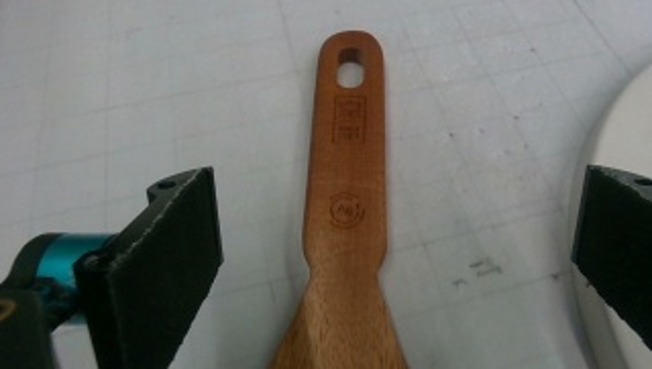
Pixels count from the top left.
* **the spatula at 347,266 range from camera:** 4.9 inches
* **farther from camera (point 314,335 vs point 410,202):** point 410,202
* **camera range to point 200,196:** 3.6 inches
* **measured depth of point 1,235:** 5.7 inches
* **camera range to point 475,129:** 6.1 inches
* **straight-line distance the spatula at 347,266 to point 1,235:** 4.3 inches
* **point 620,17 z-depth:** 7.0 inches
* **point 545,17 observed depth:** 7.1 inches
